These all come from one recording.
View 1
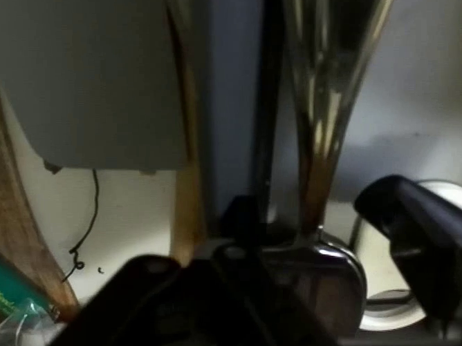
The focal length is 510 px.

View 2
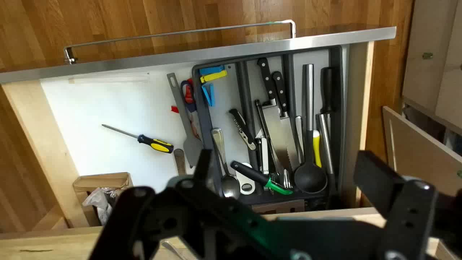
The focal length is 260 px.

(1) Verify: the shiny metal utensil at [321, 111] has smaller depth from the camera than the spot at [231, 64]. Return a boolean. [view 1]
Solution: false
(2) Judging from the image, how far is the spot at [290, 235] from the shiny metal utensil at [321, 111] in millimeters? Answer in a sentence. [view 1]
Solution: They're about 79 mm apart.
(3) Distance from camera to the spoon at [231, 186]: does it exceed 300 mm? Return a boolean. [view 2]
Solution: true
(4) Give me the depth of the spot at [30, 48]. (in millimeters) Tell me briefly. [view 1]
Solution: Roughly 148 mm.
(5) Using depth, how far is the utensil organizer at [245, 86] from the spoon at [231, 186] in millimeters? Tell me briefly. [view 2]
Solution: Straight line: 288 mm.
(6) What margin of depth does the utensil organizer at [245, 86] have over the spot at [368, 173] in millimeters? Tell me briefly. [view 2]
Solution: Something like 482 mm.
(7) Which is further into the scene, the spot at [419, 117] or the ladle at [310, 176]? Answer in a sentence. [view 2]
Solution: The spot at [419, 117] is deeper.
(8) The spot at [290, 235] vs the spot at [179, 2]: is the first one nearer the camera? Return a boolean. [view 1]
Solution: false
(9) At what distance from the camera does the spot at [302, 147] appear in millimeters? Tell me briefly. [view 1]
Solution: Close to 163 mm.
